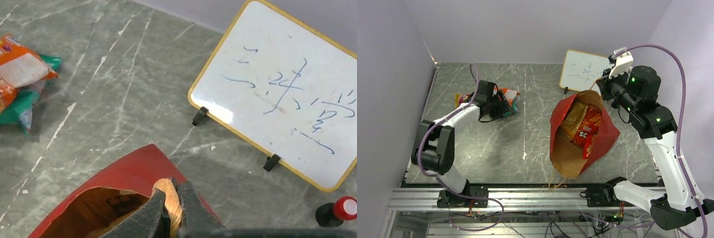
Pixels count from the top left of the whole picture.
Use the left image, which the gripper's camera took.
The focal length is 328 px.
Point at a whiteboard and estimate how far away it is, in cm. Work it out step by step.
Pixel: (297, 91)
Opposite edges: (261, 150), (330, 40)
Apparent span = √((330 − 261)² + (150 − 40)²) = 130 px
Actual span ≈ 21.1 cm
Depth = focal length × actual span ÷ apparent span = 328 × 21.1 ÷ 130 = 53.2 cm
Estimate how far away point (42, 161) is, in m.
0.538
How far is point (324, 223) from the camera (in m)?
0.534
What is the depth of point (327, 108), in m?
0.534
